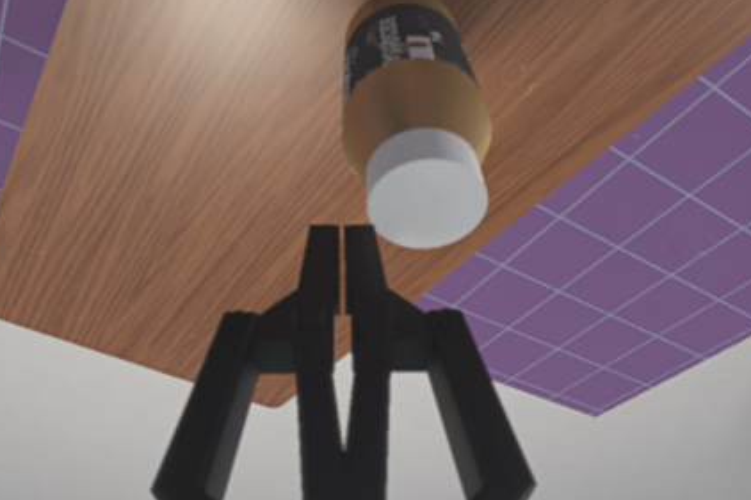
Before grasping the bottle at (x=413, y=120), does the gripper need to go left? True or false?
false
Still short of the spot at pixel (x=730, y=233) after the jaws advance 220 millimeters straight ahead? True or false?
false
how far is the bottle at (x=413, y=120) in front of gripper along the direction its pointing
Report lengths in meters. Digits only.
0.016
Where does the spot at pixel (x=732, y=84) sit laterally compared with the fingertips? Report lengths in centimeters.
right: 16.1
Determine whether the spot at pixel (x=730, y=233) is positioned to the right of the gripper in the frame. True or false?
true
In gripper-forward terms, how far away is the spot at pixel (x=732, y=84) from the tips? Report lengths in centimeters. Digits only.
9.2
